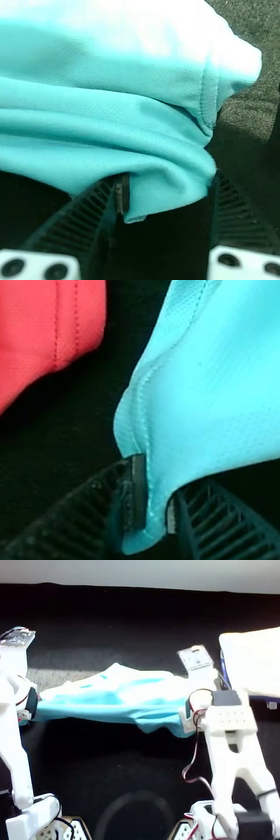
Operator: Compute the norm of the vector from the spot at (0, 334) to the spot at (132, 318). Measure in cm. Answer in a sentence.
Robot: The distance of the spot at (0, 334) from the spot at (132, 318) is about 4.9 cm.
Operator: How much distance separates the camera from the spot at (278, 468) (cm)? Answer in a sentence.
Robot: As far as I can tell, the spot at (278, 468) is 20.3 cm from the camera.
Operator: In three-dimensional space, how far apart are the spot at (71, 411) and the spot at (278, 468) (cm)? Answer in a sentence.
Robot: The estimated distance from the spot at (278, 468) to the spot at (71, 411) is 9.2 cm.
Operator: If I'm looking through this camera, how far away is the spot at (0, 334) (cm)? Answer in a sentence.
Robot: The scene depth at the spot at (0, 334) is 18.1 cm.
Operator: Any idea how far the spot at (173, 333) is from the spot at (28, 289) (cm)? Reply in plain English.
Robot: Straight-line distance, the spot at (173, 333) to the spot at (28, 289): 5.5 cm.
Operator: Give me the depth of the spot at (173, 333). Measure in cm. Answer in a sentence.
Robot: Relative to the camera, the spot at (173, 333) sits at a depth of 16.5 cm.
